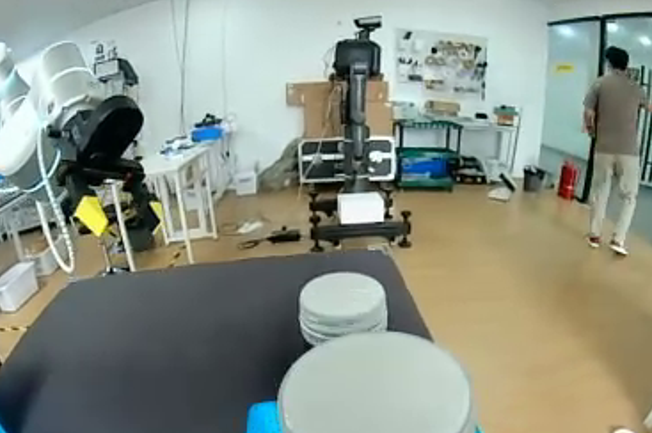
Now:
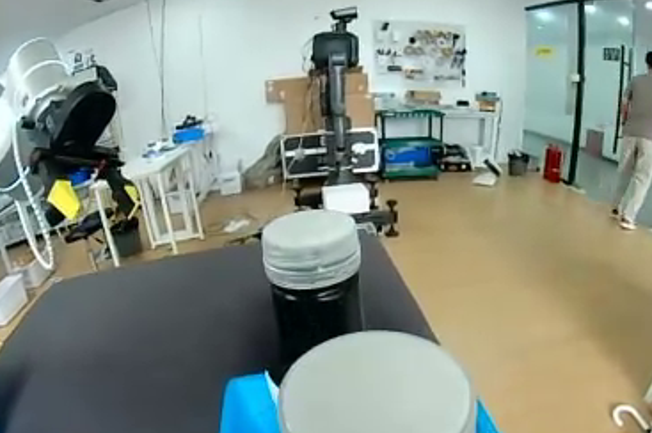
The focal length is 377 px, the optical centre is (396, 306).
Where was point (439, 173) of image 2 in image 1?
[454, 184]
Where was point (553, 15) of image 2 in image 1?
[575, 31]
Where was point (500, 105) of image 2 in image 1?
[518, 120]
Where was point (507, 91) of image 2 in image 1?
[526, 106]
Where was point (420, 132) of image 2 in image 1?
[437, 143]
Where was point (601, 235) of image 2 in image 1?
[612, 255]
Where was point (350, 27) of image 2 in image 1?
[374, 36]
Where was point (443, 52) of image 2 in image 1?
[464, 64]
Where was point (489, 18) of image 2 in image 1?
[511, 32]
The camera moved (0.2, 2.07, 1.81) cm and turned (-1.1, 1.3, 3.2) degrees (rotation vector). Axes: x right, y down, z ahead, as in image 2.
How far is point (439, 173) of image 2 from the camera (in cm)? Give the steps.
In image 1: (454, 184)
Lens distortion: too large to triangulate
Depth: about 387.1 cm
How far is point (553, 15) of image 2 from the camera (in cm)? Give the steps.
In image 1: (575, 31)
Lens distortion: too large to triangulate
Depth: about 303.1 cm
